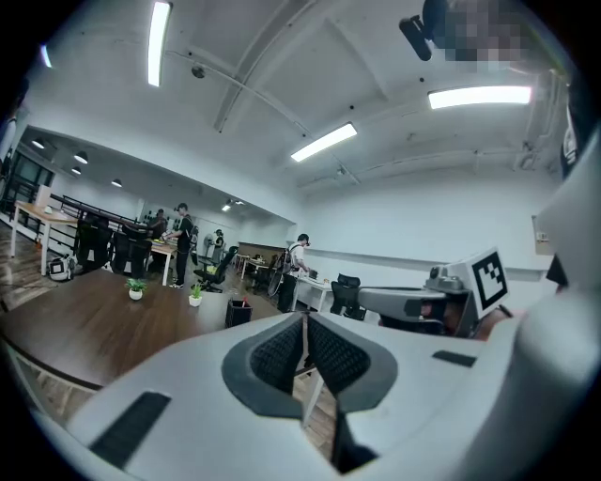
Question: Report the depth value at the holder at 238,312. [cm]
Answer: 52.9cm

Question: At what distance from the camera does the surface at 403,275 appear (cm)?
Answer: 208.3cm

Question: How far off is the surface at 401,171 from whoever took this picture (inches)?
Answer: 89.8in

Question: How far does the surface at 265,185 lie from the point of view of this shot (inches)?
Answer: 129.2in

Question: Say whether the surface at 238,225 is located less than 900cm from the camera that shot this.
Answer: yes

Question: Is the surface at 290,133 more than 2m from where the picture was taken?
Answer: yes

